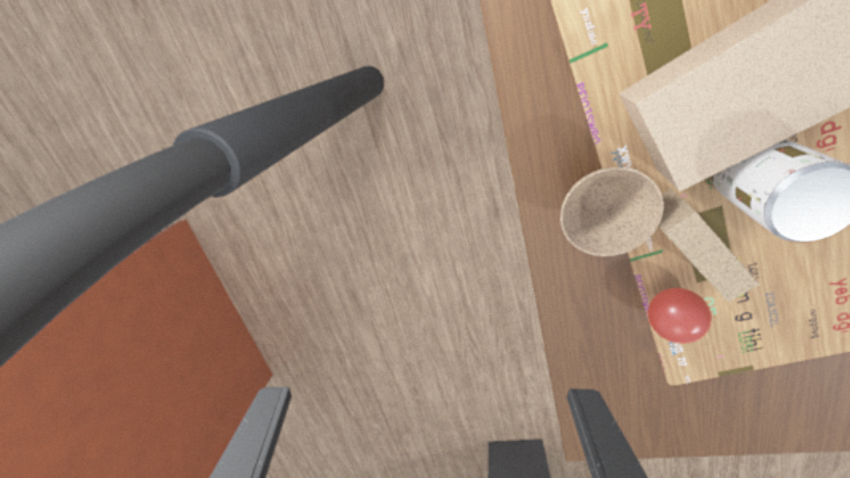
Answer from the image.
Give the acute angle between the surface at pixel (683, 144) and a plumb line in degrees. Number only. 90
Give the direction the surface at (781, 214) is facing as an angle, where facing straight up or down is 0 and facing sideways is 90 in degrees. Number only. 0
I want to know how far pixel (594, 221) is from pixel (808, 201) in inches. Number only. 7
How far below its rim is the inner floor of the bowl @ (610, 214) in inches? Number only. 2
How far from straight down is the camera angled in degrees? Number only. 29
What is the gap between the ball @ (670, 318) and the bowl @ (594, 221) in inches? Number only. 4
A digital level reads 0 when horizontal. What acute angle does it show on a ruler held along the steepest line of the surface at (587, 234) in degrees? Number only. 60
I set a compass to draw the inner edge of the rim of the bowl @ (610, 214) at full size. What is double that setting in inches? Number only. 4
